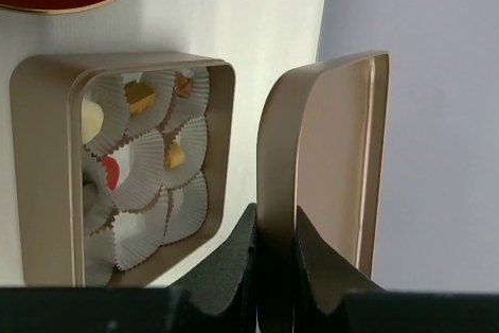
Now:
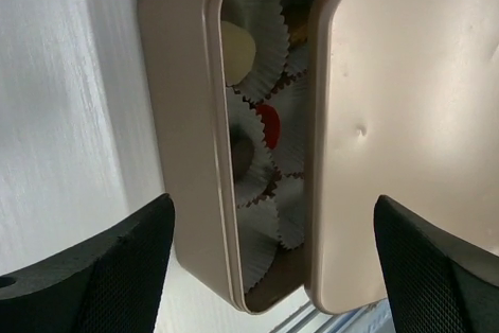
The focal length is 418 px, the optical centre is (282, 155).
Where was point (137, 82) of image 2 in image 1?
[4, 139]
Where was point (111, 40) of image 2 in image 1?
out of view
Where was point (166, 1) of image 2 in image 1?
[38, 86]
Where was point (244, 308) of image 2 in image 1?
hidden
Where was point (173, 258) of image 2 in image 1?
[20, 280]
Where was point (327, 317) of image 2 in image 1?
hidden
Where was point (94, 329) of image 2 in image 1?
on the gripper
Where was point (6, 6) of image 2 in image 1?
out of view
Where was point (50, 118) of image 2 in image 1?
out of view
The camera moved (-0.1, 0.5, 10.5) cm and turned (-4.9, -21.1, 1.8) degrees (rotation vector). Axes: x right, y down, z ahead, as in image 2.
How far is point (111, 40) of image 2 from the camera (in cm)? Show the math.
In image 1: out of view, so can't triangulate
Depth ≈ 19.2 cm
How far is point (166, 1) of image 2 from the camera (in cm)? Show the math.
In image 1: (38, 86)
Lens distortion: small
Corrected for the turn = (38, 86) rotated by (4.9, 21.1, -1.8) degrees = (210, 64)
Disparity in y = 64 - 1 = 63 px
Pixels from centre = 64 - 155 = -91 px
Depth = (focal length * move down - pixels from centre * move ahead) / disparity = (418 * 0.5 - (-91) * 10.5) / 63 = (209 - (-955.5)) / 63 = 1164.5 / 63 = 18.5 cm
